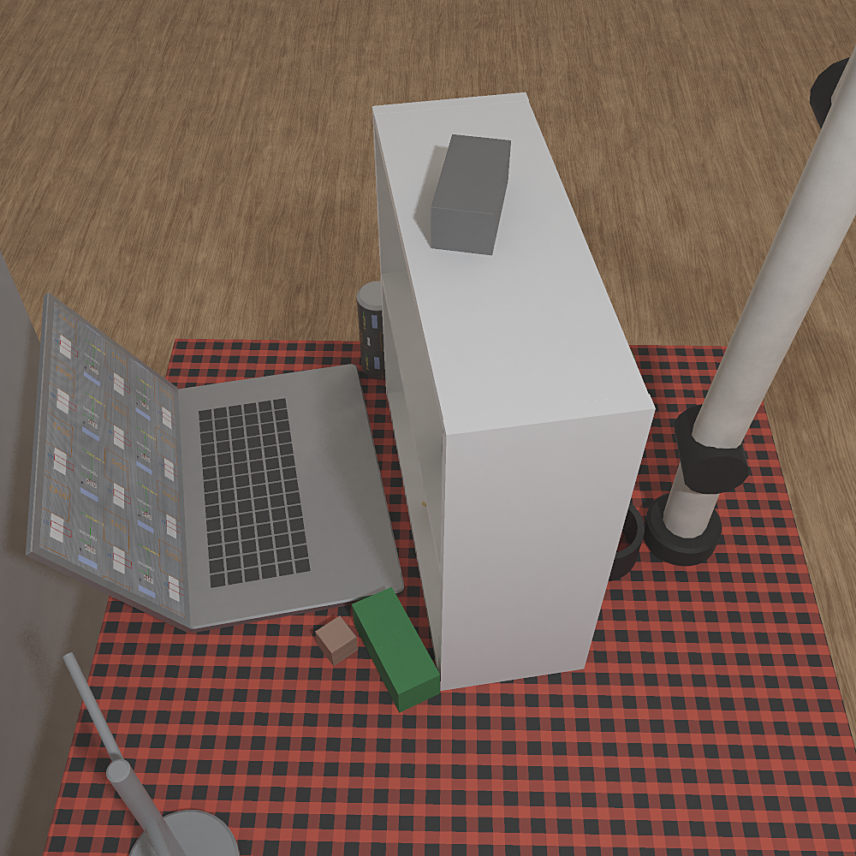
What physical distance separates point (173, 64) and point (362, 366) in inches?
81.44

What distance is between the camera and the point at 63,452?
100.6cm

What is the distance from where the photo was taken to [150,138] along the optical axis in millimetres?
2724

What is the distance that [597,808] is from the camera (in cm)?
94.7

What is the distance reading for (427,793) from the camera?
956 mm

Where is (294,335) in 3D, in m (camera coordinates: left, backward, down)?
(0.305, -2.233, -0.212)

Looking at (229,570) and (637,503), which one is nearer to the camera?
(229,570)

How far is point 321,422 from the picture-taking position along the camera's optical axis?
124.1 cm

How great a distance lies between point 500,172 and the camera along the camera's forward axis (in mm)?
824

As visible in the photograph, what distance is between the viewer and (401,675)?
98.6cm

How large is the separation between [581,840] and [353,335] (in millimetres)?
1472

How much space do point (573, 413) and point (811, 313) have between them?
1772mm

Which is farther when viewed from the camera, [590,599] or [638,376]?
[590,599]

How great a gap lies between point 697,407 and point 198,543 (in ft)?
1.887

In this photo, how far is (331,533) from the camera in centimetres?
113.4

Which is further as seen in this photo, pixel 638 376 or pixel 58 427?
pixel 58 427

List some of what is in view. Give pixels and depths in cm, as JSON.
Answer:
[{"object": "block", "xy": [470, 194], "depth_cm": 80.5}]

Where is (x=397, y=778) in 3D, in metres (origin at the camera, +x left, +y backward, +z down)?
(0.030, -0.965, 0.345)
